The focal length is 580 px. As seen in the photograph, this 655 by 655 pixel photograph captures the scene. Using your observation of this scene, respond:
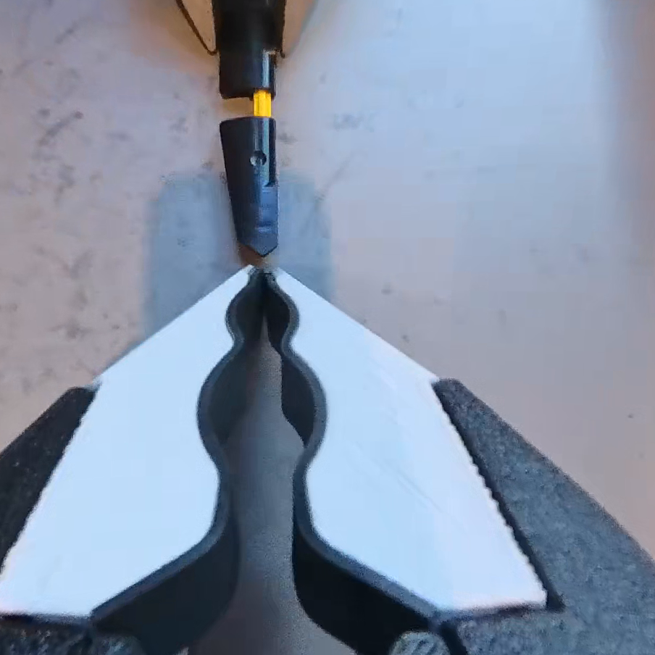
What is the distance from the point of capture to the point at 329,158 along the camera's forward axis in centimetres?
16.4

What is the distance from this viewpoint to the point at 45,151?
153 millimetres

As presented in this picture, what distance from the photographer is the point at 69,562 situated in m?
0.065

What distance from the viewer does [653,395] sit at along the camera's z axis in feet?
0.544

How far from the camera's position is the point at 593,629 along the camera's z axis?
6.5cm

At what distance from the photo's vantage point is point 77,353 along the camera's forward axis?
5.80 inches

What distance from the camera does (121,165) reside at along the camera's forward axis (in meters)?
0.156
